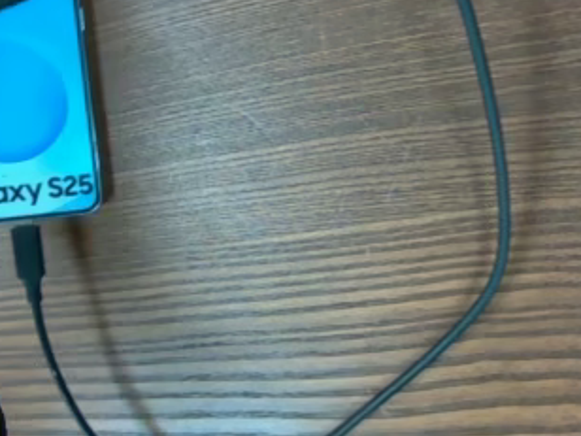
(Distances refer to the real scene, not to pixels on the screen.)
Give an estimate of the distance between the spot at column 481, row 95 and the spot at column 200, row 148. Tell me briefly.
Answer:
11.4 cm or so.
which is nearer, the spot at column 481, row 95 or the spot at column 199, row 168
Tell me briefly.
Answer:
The spot at column 481, row 95, I think.
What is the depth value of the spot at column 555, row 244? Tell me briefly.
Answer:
It's about 20.9 cm away.
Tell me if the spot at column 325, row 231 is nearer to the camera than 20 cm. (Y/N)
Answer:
N
